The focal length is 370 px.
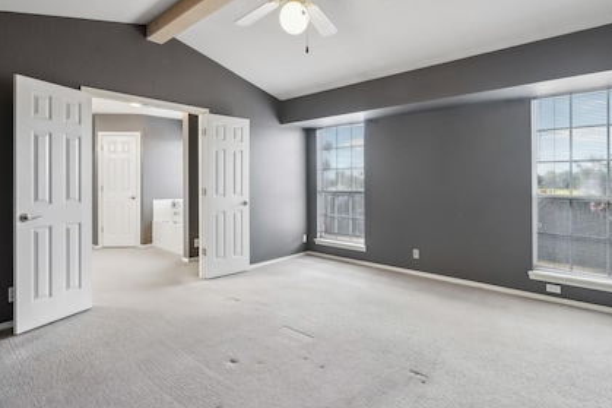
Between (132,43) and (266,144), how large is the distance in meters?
2.13

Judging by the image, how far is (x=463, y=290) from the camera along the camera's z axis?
13.5 ft

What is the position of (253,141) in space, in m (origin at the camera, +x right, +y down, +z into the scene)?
(-0.73, -0.89, 5.17)

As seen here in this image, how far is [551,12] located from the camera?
9.19 ft

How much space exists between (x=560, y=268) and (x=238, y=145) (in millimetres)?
3878

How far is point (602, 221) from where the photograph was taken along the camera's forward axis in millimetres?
3471

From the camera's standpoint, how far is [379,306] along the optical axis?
11.9 ft

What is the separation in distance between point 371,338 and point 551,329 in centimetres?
148

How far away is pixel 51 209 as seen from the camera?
10.5ft

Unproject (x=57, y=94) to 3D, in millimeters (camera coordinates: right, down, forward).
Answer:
(-2129, -951, 3194)

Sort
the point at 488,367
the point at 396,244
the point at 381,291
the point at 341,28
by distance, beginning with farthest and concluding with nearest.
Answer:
the point at 396,244 → the point at 381,291 → the point at 341,28 → the point at 488,367

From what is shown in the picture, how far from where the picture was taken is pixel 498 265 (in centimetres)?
404

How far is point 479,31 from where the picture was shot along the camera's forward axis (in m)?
3.18

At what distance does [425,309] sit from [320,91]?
3.06 m

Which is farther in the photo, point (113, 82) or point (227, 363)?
point (113, 82)

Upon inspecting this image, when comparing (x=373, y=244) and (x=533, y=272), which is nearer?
(x=533, y=272)

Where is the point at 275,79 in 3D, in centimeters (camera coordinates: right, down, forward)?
(-40, -167, 489)

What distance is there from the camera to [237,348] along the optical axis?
2777mm

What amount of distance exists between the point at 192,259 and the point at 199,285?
143 cm

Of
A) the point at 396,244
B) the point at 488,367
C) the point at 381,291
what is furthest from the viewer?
the point at 396,244

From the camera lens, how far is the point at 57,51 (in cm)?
337

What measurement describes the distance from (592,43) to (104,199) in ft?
24.2
